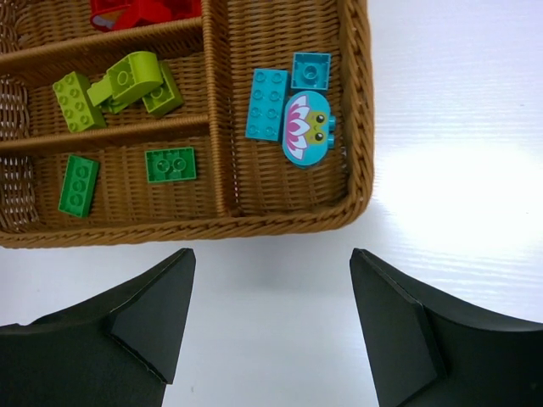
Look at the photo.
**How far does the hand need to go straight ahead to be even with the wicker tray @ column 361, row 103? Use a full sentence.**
Projected onto the approach axis, the distance from the fingertips to the wicker tray @ column 361, row 103 comes to 147 millimetres.

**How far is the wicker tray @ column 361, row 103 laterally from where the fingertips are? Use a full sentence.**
The lateral move that lines the hand up with the wicker tray @ column 361, row 103 is 68 millimetres to the right.

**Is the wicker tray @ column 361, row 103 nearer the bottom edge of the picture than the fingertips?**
No.

